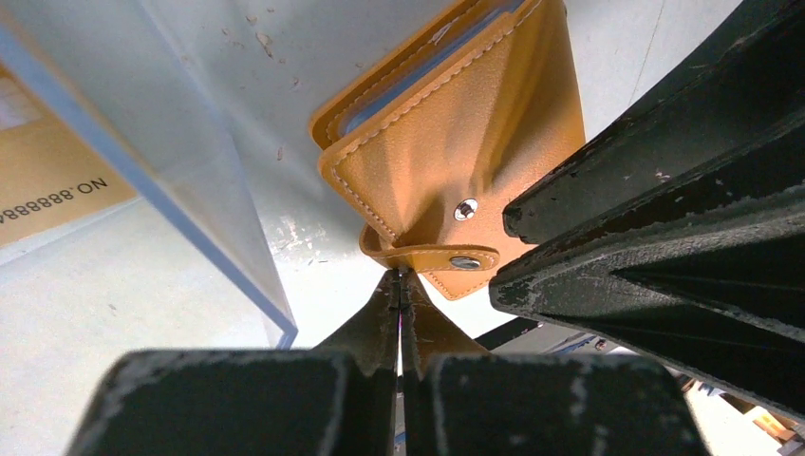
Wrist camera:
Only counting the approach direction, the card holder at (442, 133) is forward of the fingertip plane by 0.9 centimetres.
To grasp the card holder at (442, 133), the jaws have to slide right.
